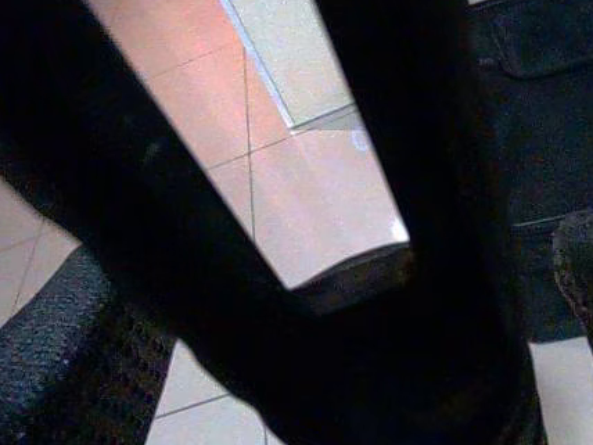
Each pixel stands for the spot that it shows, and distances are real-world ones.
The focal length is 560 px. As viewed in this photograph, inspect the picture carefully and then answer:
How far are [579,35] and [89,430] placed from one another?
0.80m

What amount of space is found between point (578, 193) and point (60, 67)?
58.1 cm

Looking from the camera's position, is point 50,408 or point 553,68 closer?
point 50,408

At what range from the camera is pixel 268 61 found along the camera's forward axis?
3.516ft

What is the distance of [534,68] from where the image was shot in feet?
2.32

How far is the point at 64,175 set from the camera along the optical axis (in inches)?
2.84

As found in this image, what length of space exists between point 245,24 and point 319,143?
27.1cm

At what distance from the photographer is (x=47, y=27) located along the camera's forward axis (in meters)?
0.06

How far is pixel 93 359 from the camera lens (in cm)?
6.9

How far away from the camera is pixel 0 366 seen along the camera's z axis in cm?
6.6

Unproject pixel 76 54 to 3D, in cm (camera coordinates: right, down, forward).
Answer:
(-2.5, -1.9, 6.6)

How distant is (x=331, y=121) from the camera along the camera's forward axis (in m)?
1.16

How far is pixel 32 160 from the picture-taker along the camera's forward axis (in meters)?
0.07

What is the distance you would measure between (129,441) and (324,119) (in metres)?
1.12

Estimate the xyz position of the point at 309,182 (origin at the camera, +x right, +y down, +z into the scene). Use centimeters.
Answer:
(2.9, -7.6, 107.2)

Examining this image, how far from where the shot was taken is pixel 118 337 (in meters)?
0.08

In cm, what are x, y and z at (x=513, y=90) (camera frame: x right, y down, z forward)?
(28.0, -16.8, 69.4)

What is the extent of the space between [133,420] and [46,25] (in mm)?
51

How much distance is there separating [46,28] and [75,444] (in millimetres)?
45
